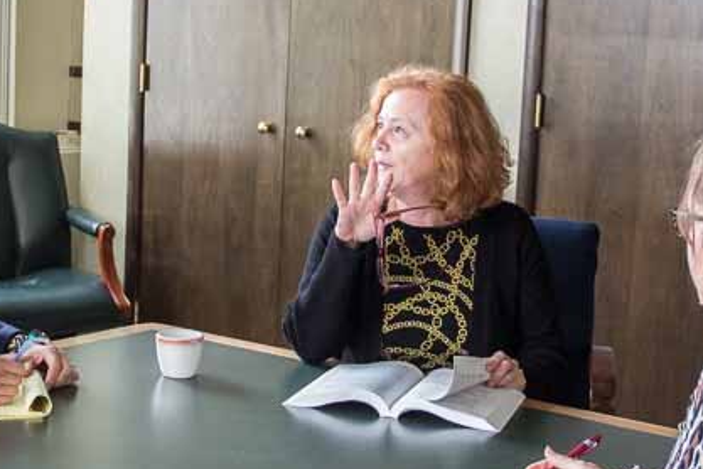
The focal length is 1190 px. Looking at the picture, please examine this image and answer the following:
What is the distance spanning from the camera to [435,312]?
2.12m

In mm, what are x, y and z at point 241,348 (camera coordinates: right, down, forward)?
(-190, 198, 2072)

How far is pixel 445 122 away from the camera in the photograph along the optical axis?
2.24 meters

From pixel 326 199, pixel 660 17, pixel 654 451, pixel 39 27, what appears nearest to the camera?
pixel 654 451

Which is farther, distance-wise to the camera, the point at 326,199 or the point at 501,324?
the point at 326,199

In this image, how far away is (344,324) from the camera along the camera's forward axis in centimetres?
207

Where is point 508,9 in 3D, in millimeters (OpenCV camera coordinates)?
(455, -653, 3450)

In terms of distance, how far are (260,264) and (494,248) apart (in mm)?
1925

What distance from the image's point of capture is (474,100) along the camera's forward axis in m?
2.32

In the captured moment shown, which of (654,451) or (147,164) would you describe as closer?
(654,451)

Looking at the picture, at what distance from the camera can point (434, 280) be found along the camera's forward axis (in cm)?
214

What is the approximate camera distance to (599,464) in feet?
5.15

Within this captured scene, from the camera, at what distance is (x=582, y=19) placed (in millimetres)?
3307

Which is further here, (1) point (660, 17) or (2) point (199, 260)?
(2) point (199, 260)

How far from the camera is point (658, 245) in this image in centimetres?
325

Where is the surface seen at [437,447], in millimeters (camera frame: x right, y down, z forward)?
(114, 283, 1589)

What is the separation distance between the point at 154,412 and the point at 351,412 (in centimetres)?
28

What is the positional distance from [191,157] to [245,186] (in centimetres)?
25

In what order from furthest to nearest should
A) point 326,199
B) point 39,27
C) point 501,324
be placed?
point 39,27
point 326,199
point 501,324

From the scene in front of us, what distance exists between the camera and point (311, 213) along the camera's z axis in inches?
151

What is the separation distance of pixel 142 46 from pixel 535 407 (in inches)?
106

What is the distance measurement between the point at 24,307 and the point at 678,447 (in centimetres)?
274

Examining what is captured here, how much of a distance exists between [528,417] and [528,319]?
1.23 ft
